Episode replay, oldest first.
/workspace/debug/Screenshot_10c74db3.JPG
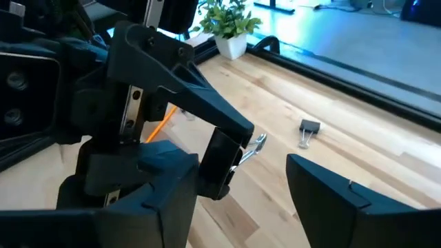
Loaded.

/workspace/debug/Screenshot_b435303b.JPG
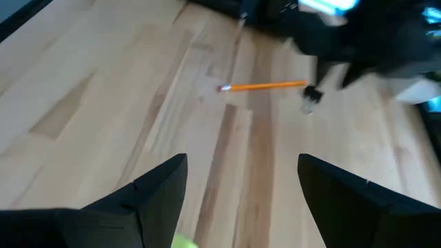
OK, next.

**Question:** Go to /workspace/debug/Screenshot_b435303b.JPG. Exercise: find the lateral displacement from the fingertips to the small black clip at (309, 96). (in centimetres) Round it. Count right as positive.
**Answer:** 14

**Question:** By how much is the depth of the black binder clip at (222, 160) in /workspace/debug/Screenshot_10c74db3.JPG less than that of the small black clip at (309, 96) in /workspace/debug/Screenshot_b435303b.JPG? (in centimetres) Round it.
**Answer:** 28

